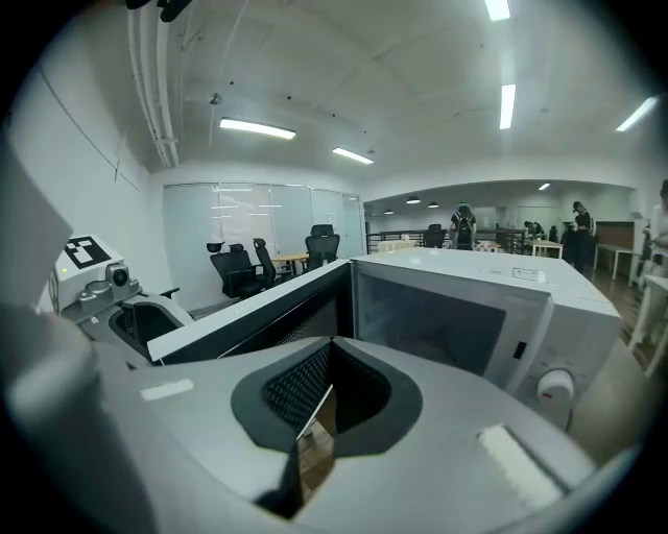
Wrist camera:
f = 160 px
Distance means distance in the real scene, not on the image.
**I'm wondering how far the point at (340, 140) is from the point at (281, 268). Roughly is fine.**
3.7m

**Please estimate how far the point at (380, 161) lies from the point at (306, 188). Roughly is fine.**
2.7m

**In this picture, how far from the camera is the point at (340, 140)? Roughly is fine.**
3.7m

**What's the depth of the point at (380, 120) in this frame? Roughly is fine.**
3.0m

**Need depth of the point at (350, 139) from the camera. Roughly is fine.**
3.7m

